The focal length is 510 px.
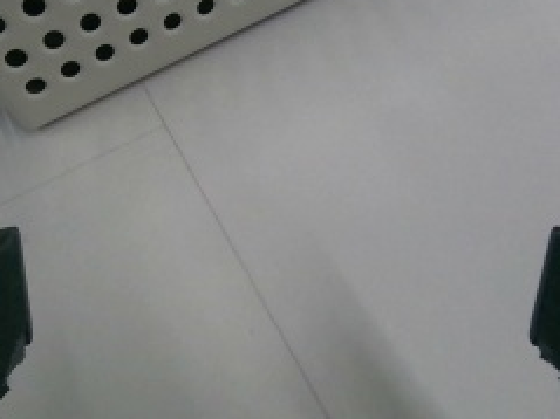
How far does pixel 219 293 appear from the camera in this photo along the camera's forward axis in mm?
169

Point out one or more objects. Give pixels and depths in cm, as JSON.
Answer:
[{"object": "basket", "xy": [146, 12], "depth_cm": 19.2}]

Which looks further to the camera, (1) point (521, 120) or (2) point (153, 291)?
(1) point (521, 120)

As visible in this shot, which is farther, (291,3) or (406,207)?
(291,3)

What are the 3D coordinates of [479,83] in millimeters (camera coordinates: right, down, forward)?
(77, -50, 208)

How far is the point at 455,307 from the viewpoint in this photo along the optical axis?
16.3 centimetres

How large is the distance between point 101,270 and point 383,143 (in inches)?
4.47

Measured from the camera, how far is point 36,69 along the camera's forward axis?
18.4cm

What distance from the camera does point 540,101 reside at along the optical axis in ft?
0.663

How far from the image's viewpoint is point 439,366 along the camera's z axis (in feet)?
0.506

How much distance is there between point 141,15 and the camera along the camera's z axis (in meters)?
0.192

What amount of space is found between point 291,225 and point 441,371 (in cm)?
6.6

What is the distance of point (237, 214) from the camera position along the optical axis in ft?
0.604

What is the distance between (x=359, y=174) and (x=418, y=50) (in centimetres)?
6.7

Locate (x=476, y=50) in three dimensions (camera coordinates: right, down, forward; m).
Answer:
(0.080, -0.065, 0.217)

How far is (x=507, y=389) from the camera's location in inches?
5.92

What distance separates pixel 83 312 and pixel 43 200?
0.053 m

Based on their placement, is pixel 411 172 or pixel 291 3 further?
pixel 291 3
